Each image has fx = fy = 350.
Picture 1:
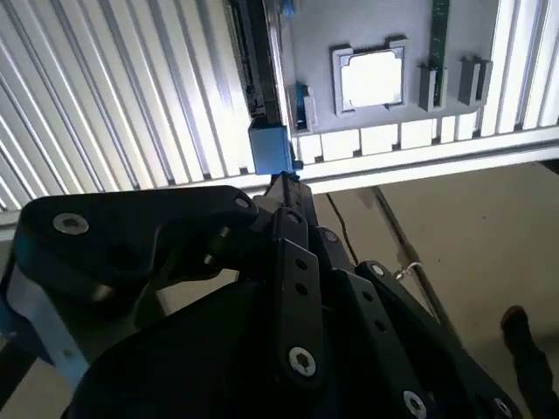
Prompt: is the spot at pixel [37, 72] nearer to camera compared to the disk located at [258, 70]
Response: no

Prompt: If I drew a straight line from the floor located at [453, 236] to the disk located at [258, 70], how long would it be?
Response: approx. 52.6 inches

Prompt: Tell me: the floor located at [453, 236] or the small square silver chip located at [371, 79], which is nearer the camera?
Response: the small square silver chip

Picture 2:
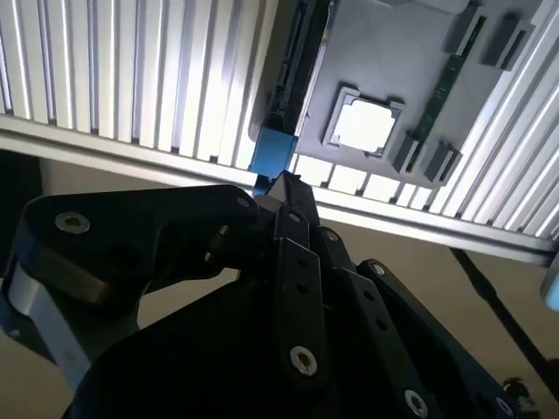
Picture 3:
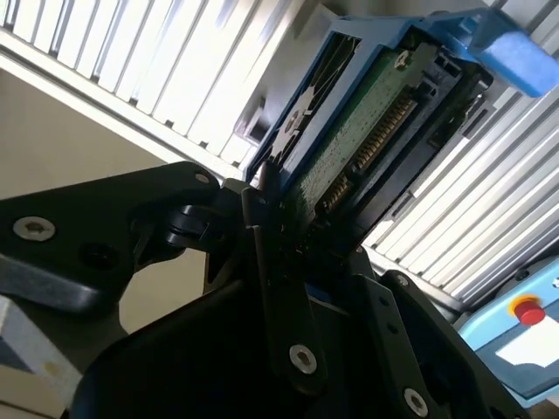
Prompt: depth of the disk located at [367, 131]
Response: approx. 4.1 inches

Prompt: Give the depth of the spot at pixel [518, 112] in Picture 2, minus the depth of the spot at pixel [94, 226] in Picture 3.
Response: 9.9 inches

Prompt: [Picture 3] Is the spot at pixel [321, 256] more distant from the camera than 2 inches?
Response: yes

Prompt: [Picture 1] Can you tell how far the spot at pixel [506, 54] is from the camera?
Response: approx. 11.8 inches

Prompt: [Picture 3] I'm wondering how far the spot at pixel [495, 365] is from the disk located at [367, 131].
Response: approx. 20.8 inches

